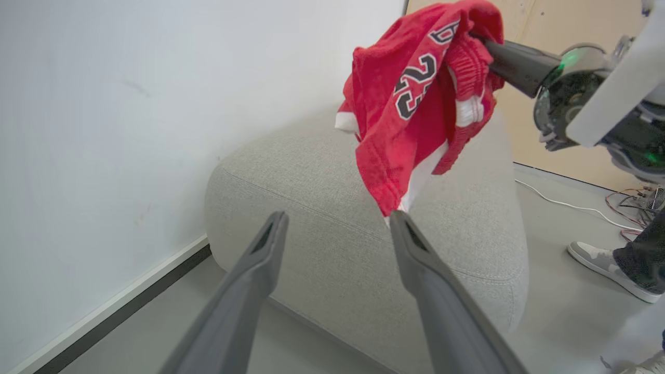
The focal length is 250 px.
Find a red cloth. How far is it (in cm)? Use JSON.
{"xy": [426, 48], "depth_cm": 16.1}
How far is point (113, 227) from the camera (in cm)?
45.0
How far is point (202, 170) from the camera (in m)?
0.590
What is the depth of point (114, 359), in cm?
46.1
